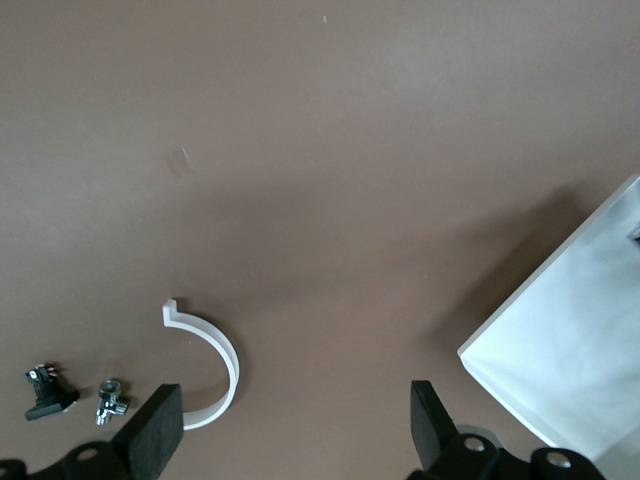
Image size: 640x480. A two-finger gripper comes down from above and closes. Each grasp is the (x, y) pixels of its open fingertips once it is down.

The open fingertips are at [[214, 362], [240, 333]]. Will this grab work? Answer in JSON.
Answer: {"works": true}

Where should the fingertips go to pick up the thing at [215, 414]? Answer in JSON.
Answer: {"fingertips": [[220, 359], [245, 357]]}

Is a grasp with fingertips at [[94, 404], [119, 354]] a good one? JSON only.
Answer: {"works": false, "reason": "slips"}

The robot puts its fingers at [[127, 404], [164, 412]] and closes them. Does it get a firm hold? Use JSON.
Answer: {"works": false, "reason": "finger_hits_object"}

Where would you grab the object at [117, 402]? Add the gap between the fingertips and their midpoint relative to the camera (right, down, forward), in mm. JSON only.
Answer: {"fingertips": [[94, 399], [137, 404]], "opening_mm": 56, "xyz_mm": [-274, 209, 508]}

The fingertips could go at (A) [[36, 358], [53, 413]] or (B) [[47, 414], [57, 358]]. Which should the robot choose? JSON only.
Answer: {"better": "A", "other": "slips"}

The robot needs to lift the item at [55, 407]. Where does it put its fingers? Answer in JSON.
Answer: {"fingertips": [[22, 365], [80, 407]]}

